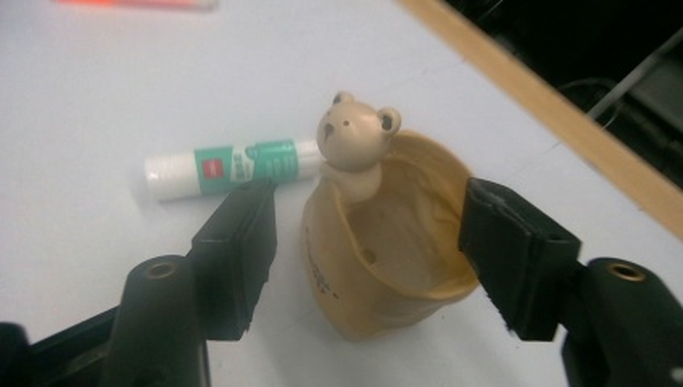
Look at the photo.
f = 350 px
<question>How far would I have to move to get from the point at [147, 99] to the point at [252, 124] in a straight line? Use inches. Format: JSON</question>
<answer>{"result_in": 2.9}</answer>
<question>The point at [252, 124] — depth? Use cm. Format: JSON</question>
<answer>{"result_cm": 24.4}</answer>
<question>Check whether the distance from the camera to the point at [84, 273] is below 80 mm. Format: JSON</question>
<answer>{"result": false}</answer>
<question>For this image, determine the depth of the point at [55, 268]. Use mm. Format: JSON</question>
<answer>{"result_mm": 167}</answer>
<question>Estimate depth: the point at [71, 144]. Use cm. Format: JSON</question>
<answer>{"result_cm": 20.7}</answer>
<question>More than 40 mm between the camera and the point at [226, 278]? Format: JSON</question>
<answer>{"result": true}</answer>
